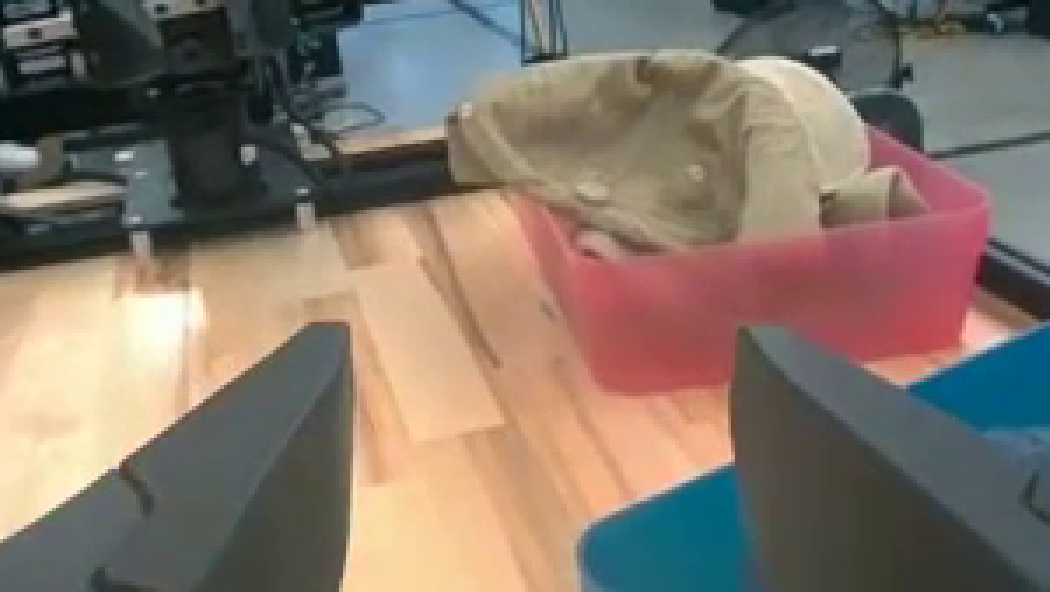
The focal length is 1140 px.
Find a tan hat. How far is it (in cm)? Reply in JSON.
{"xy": [684, 138], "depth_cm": 56.6}
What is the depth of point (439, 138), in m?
0.839
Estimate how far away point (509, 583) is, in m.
0.384
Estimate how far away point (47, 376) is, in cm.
57.5
